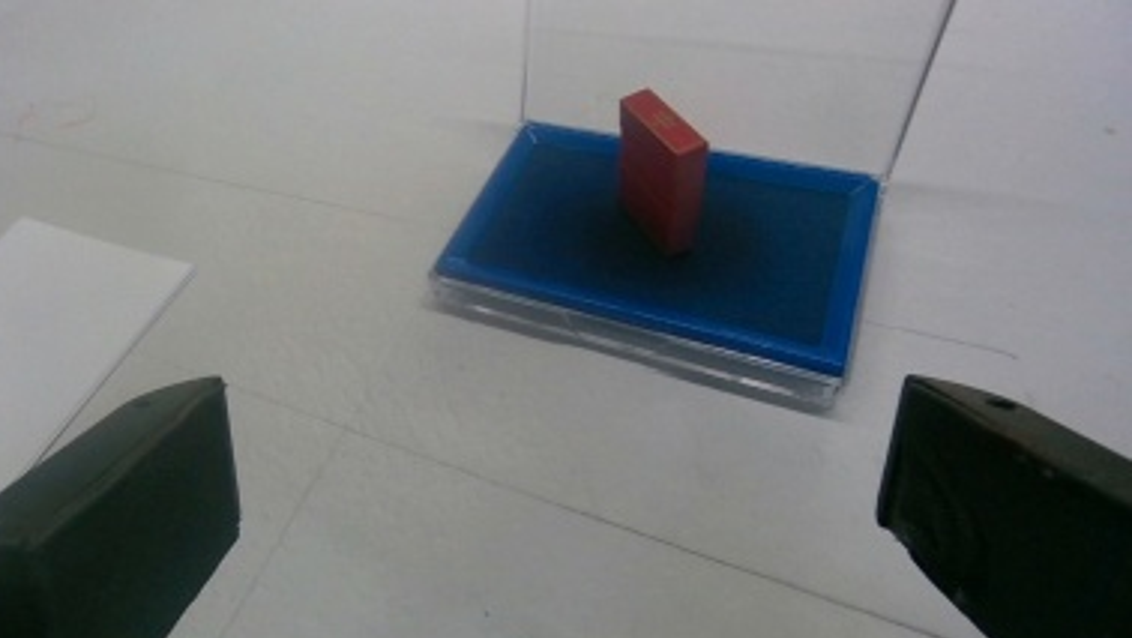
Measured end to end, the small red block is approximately 5 cm.
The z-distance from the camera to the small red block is 19 cm.
